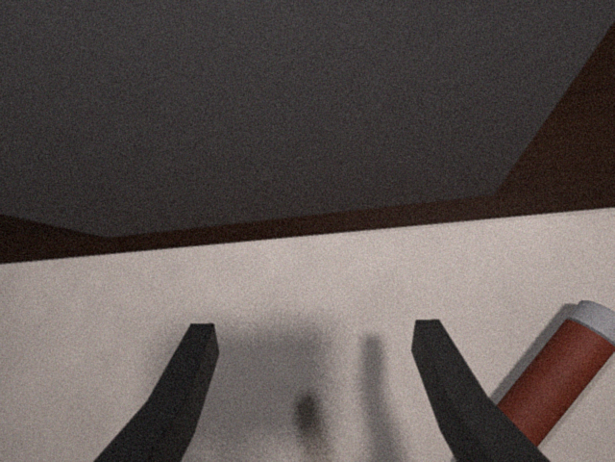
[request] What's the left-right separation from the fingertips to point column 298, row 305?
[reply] 0.7 cm to the left
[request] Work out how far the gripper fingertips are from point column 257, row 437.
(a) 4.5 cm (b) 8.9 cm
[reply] (b)
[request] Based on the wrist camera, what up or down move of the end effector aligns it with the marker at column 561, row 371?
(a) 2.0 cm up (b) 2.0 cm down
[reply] (b)
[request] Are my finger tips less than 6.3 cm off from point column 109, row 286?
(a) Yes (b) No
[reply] (b)
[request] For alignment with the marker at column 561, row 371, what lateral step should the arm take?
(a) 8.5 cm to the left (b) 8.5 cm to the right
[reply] (b)
